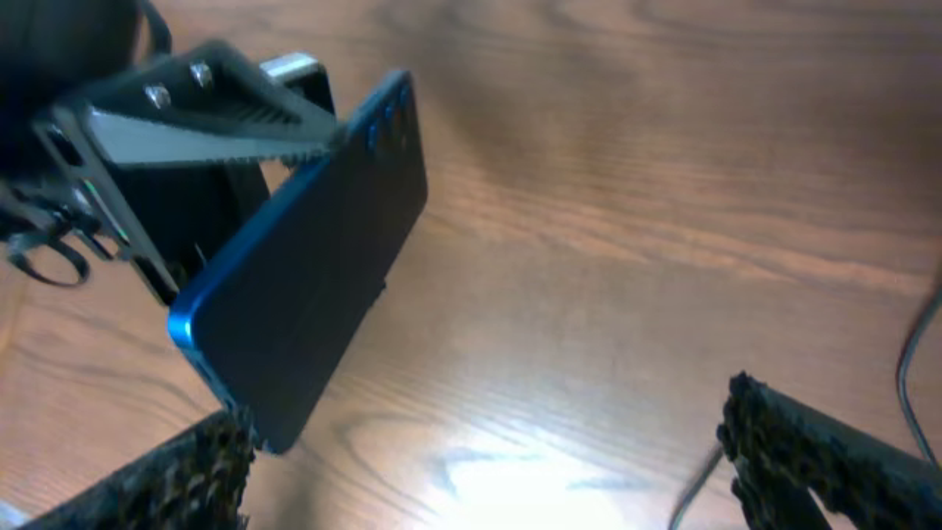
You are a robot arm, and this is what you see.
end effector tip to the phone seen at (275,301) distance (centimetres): 7.9
